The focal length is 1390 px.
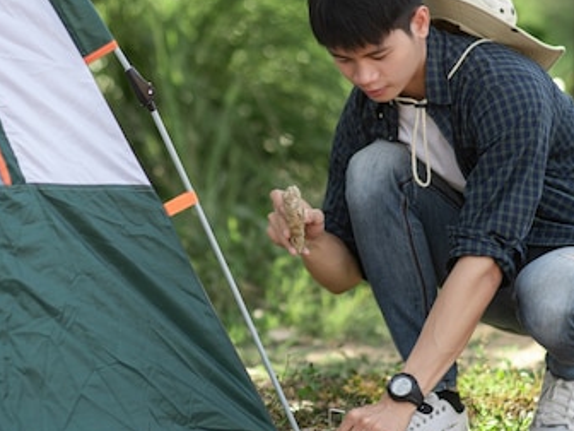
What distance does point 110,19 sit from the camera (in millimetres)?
6187

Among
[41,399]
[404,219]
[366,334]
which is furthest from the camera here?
[366,334]

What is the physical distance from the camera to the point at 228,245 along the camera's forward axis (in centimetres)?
530

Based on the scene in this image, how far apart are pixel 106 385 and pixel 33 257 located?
0.28 m

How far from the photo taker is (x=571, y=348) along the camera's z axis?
9.74ft

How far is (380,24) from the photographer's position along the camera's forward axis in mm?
2761

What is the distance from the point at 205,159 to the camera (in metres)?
5.84

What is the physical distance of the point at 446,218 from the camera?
3.12 m

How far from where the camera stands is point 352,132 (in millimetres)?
3249

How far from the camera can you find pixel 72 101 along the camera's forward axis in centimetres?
280

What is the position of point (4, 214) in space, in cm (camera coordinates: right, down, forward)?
(-53, 0, 257)

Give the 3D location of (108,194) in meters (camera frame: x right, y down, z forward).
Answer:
(-0.36, -0.04, 2.79)

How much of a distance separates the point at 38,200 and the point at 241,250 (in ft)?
8.79

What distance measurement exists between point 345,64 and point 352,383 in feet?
3.55

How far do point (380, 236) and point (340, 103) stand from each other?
3.12 m

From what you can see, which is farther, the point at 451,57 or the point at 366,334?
the point at 366,334

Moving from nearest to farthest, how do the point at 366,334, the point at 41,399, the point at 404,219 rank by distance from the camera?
the point at 41,399, the point at 404,219, the point at 366,334

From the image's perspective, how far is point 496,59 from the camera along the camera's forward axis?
9.57 ft

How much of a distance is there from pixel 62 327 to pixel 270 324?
7.17 feet

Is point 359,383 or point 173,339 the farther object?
point 359,383

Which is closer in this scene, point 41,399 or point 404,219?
point 41,399

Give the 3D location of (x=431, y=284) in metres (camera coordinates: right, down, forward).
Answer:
(0.32, 0.15, 3.10)

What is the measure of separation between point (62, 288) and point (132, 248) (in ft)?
0.71
